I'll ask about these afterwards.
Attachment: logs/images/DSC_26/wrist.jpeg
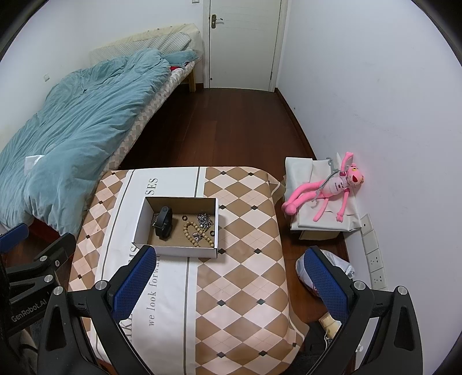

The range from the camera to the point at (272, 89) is 202 cm.
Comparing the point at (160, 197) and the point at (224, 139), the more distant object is the point at (224, 139).
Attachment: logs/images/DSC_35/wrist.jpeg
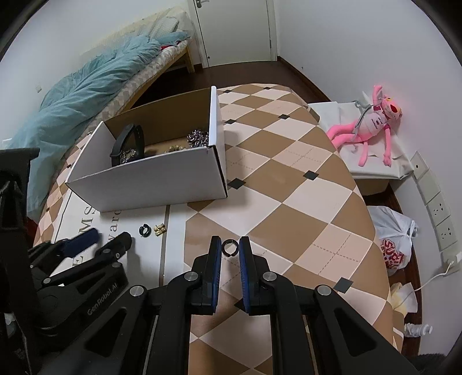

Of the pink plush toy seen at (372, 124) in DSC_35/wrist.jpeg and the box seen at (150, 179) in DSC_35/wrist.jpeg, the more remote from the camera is the pink plush toy.
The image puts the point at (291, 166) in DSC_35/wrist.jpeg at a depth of 19 cm.
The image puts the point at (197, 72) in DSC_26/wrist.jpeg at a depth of 182 cm.
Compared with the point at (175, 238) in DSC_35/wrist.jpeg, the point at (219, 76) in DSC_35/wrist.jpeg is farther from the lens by 135 cm.
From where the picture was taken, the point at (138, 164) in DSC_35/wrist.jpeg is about 13 cm away.
